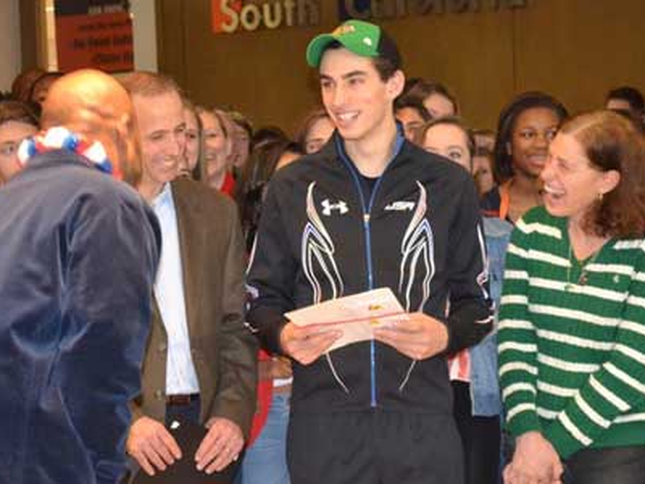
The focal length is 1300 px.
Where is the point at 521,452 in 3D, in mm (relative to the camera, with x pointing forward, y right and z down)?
(4098, 629, 664)

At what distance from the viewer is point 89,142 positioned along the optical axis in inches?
107

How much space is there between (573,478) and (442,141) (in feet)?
4.87

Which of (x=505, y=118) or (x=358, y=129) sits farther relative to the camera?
(x=505, y=118)

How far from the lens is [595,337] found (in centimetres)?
412

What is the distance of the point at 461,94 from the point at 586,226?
25.8ft

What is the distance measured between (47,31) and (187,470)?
784cm

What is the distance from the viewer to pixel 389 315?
11.4 ft

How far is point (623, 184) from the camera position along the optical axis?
4.26 m

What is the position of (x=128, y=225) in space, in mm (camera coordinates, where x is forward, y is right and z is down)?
(2529, -378, -33)

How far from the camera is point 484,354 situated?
15.0 feet

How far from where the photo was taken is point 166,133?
4010 mm

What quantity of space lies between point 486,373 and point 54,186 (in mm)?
2336

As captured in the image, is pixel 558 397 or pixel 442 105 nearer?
pixel 558 397

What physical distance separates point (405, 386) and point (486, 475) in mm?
909

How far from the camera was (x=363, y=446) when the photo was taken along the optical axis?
11.7 feet

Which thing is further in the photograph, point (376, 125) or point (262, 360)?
point (262, 360)

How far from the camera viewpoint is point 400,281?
370 cm

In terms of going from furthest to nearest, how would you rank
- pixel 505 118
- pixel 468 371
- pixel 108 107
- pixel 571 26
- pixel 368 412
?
pixel 571 26 → pixel 505 118 → pixel 468 371 → pixel 368 412 → pixel 108 107

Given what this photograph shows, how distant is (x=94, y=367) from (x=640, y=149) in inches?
94.5

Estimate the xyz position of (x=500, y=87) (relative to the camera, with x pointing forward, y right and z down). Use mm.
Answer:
(11812, 1621, -1401)

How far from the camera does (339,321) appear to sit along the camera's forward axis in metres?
3.52

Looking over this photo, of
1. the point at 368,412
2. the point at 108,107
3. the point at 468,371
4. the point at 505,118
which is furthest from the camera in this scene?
the point at 505,118
